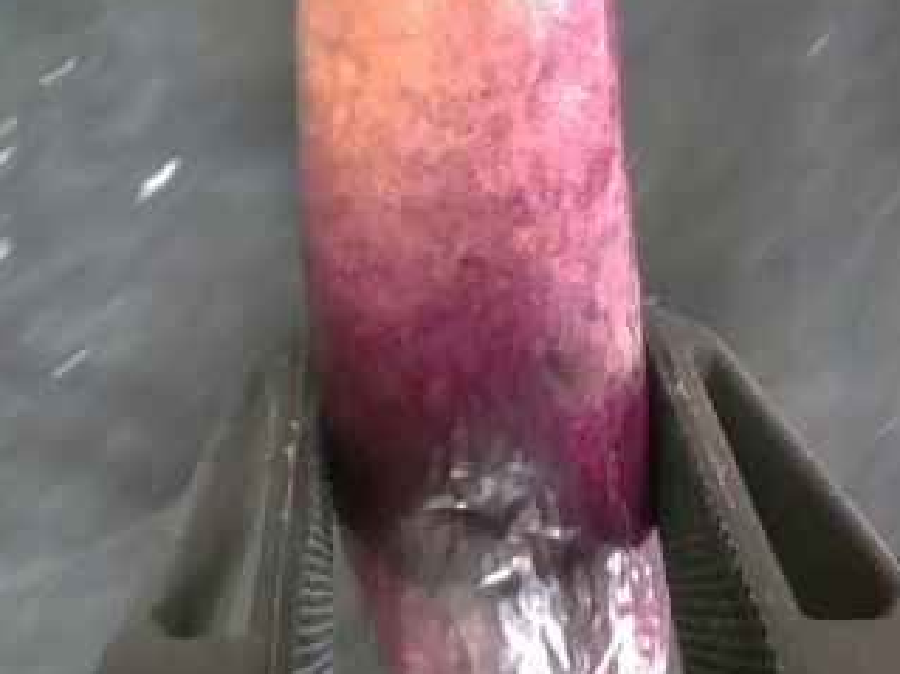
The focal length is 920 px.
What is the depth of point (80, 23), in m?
0.160
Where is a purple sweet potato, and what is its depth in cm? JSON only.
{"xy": [475, 300], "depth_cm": 8.6}
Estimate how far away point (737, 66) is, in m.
0.251
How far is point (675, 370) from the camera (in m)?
0.104
